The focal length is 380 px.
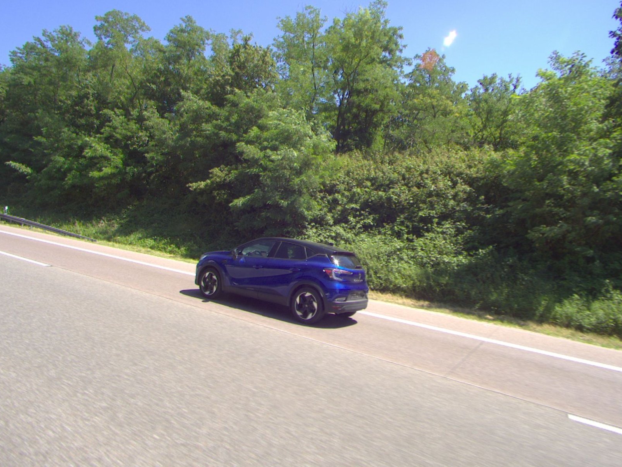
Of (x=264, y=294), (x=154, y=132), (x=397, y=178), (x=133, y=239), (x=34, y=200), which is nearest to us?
(x=264, y=294)

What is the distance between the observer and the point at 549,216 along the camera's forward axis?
585 inches

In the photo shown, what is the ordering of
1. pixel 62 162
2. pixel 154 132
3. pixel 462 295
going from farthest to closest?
pixel 62 162 > pixel 154 132 > pixel 462 295

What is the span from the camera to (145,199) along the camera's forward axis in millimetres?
30813

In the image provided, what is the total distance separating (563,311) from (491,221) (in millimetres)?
5755

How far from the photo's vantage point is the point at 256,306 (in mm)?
8682

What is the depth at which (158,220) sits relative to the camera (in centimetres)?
2680

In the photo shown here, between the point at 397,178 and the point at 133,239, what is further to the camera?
the point at 133,239

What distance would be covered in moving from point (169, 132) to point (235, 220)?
885 cm

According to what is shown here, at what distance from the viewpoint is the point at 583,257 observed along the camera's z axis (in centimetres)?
1422

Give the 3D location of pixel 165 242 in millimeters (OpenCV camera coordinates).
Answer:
(-8490, 531, 22608)

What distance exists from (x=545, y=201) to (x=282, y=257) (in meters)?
11.8

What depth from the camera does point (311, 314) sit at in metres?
8.49

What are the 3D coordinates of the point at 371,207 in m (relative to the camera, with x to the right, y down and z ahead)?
(3.34, -1.36, 21.18)

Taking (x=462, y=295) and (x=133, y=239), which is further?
(x=133, y=239)

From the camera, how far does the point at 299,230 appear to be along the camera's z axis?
20.5 metres

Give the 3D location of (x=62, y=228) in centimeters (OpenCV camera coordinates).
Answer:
(-1801, -36, 2811)

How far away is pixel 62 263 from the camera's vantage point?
11.6 metres

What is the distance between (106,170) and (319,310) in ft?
87.5

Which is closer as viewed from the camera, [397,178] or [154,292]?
[154,292]

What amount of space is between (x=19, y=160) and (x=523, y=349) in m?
50.5

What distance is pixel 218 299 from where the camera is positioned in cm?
883

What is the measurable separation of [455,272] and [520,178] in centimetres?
409
